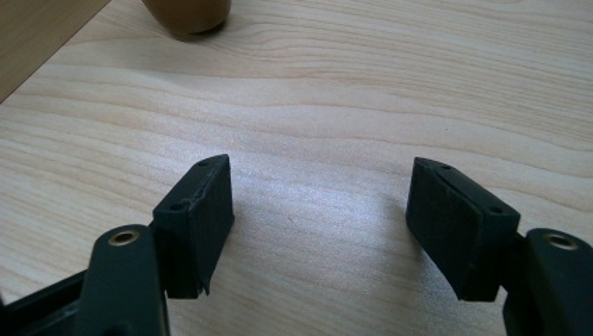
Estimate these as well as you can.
Prompt: Where along the depth axis is the surface at (193, 35), counting from the camera?
Options: 96 millimetres | 152 millimetres | 243 millimetres | 60 millimetres
Response: 152 millimetres

Prompt: How far does the camera sit from the surface at (474, 268)?
Options: 138 millimetres | 68 millimetres
Response: 68 millimetres

Prompt: How far is the surface at (154, 45) from where the picture was taken?
Options: 51 millimetres | 149 millimetres | 87 millimetres | 30 millimetres
Response: 149 millimetres

Prompt: I'm trying to figure out if the surface at (246, 66) or the surface at (59, 154) is closer to the camera. Which?
Options: the surface at (246, 66) | the surface at (59, 154)
Response: the surface at (59, 154)

Prompt: What's the distance to the surface at (86, 151) from the camera position?
Options: 52 millimetres | 34 millimetres | 119 millimetres | 79 millimetres
Response: 119 millimetres

